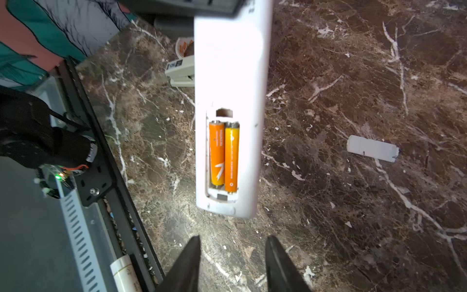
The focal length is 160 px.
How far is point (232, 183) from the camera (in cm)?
11.6
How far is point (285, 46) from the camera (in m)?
0.32
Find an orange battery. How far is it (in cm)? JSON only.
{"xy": [216, 126], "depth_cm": 10.8}
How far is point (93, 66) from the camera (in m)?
0.42
